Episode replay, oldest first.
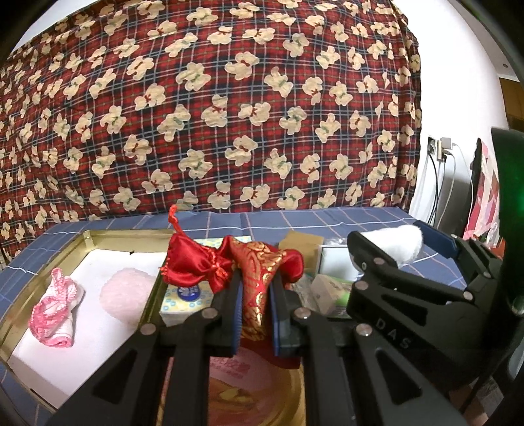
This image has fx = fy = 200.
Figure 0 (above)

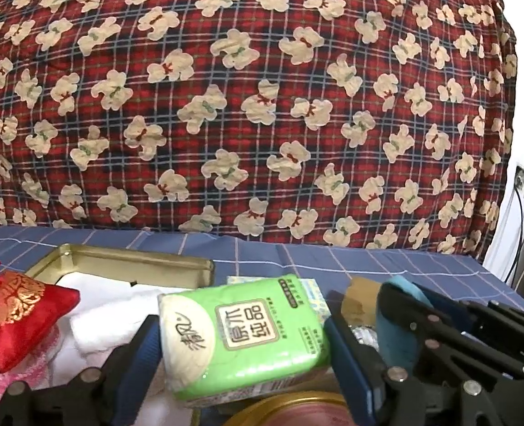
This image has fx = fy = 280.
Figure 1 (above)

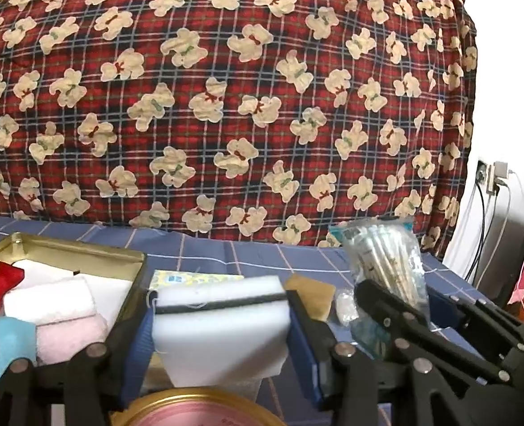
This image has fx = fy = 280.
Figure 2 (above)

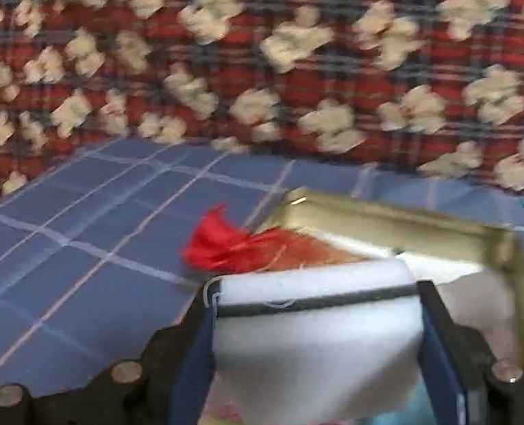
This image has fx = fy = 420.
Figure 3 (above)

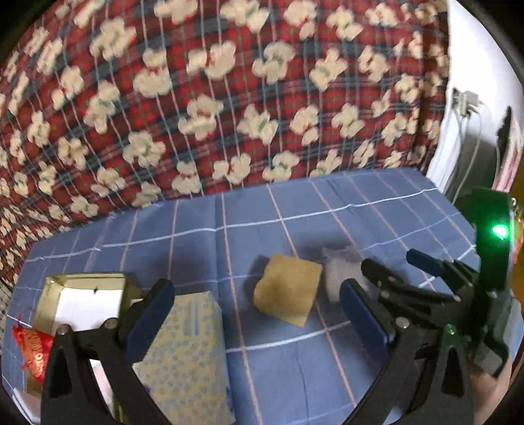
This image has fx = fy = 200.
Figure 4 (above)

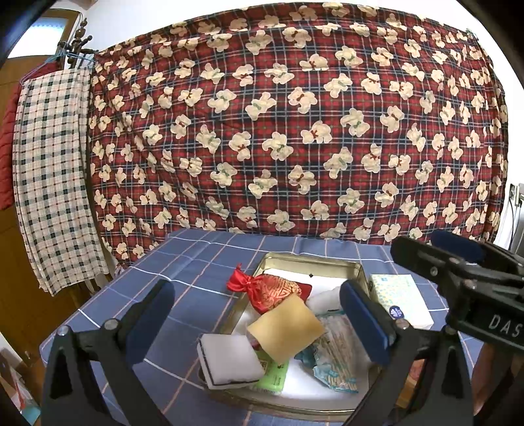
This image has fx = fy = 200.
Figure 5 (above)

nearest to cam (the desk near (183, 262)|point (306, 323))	Point (306, 323).
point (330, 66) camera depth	38.0 cm.
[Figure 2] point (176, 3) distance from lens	35.7 cm.
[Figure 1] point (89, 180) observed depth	42.2 cm.
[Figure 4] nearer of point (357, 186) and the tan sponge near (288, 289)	The tan sponge near (288, 289).
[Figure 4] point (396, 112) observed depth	32.4 cm.
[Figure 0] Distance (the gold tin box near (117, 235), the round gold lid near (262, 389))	31.5 cm.
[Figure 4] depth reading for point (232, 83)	25.0 cm.
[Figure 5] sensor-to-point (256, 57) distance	40.3 cm.
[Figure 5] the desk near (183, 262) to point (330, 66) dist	63.1 cm.
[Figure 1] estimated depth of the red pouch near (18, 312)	11.6 cm.
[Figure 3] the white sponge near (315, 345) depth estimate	10.1 cm.
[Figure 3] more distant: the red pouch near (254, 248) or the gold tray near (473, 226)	The gold tray.
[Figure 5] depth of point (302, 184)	50.0 cm.
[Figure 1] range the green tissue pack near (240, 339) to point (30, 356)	15.2 cm.
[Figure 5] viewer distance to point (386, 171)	43.7 cm.
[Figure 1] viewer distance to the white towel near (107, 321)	16.5 cm.
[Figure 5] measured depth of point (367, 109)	38.1 cm.
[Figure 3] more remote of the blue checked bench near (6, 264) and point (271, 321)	The blue checked bench near (6, 264).
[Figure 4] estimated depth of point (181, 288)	23.8 cm.
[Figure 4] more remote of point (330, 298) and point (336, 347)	Point (330, 298).
